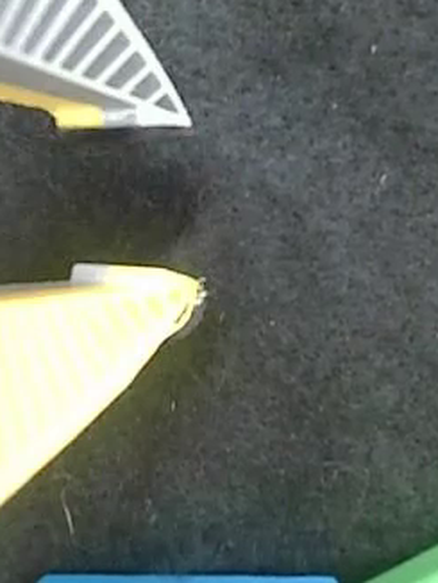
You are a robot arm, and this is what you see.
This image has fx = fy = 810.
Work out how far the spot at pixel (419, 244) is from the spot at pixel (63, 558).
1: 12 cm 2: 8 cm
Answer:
2
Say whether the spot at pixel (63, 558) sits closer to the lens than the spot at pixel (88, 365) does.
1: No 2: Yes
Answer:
1
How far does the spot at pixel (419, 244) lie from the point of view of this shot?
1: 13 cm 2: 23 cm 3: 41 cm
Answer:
1
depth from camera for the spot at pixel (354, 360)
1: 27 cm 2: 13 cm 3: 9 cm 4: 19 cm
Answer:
2
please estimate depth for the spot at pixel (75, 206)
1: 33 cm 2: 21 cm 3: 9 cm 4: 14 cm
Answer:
4
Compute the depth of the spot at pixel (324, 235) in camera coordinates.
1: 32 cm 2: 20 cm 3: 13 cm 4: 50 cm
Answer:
3
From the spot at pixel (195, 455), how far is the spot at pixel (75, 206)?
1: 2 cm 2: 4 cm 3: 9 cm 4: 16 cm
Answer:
2
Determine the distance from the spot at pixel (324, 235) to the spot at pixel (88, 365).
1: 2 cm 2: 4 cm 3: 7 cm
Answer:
2
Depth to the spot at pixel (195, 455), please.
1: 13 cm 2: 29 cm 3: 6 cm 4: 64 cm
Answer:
1
